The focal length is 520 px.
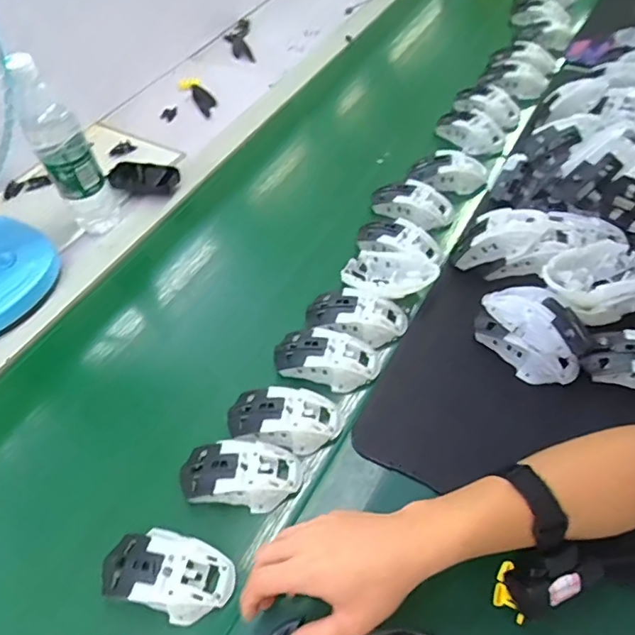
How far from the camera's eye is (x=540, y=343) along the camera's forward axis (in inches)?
20.67

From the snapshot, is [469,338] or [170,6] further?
[170,6]

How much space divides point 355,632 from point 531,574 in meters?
0.14

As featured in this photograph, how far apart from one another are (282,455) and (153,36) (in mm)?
1936

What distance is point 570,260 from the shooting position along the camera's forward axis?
0.58 metres

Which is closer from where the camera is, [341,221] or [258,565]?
[258,565]

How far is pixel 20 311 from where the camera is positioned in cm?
65.2

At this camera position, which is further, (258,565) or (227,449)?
(227,449)

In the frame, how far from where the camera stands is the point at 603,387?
533mm

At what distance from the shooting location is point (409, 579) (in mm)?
341

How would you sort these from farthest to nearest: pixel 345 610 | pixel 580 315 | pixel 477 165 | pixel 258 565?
pixel 477 165, pixel 580 315, pixel 258 565, pixel 345 610

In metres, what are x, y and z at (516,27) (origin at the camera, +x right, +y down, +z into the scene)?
(0.398, -0.573, 1.068)

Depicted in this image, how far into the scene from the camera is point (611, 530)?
0.40 m

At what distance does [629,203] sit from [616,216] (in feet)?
0.06

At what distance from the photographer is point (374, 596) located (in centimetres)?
33.6

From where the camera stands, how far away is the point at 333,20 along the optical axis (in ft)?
3.65

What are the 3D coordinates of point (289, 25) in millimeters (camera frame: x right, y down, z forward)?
(-57, -607, 1137)

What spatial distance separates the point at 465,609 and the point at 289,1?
47.60 inches

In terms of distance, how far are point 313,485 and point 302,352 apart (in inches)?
5.58

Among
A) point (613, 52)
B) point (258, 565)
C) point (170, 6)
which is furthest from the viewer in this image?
point (170, 6)

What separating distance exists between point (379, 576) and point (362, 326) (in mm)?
291

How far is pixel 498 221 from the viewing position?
599 millimetres

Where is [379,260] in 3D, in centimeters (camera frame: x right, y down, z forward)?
(7.8, -6.9, 64.8)
